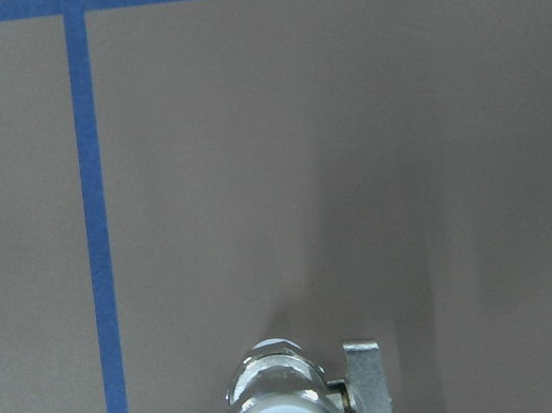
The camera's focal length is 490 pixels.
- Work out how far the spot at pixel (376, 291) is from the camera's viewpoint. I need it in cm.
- The depth is 23.5 centimetres.
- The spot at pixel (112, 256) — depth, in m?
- Roughly 0.231 metres from the viewpoint.
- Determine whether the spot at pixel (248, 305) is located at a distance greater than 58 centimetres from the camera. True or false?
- false
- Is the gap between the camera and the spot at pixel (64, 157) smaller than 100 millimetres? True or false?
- false
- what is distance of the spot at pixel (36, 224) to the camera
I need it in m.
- The depth is 0.230 metres.
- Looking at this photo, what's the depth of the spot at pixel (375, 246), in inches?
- 9.2 inches or so.
